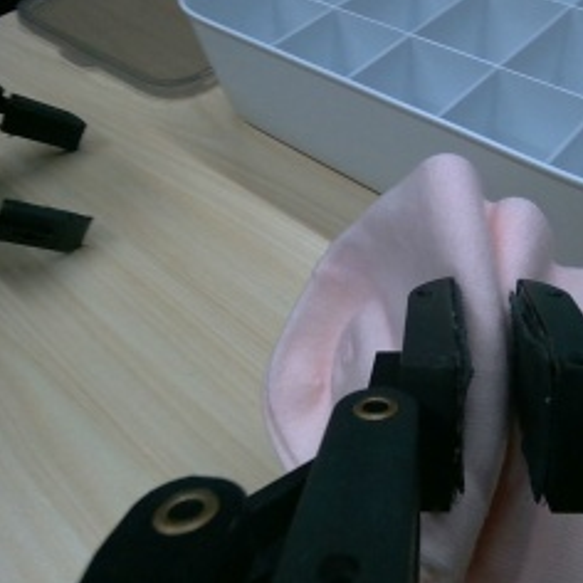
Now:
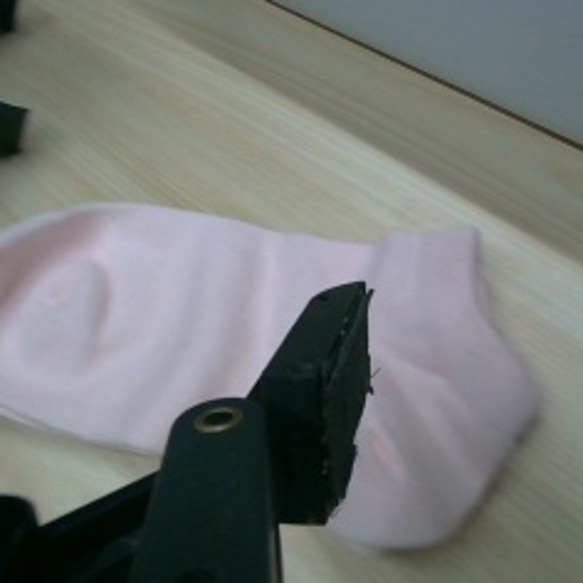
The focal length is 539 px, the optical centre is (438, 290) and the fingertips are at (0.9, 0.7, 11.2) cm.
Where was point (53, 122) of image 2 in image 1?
[104, 225]
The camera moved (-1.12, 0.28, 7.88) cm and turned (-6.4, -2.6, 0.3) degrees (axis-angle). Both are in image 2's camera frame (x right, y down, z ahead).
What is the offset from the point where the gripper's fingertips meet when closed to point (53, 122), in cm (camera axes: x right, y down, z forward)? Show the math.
Same point in image 1: (104, 225)
Lens distortion: small
Corrected for the turn = (104, 225) rotated by (6.4, 2.6, -0.3) degrees = (130, 167)
Shift in x = 130 - 53 = 77 px
Pixels from centre = 130 - 438 = -308 px
Depth = (focal length * move right - pixels from centre * move ahead) / shift = (539 * (-1.12) - (-308) * 7.88) / 77 = (-603.68 - (-2427.04)) / 77 = 1823.36 / 77 = 23.7 cm
Right of the camera: about -17.1 cm
Down from the camera: about -7.5 cm
From the fingertips = (right, down, depth) - fingertips = (-17.1, -7.5, 23.7) - (0.9, 0.7, 11.2) = (-18.0, -8.2, 12.5) cm
Between the fingers? no
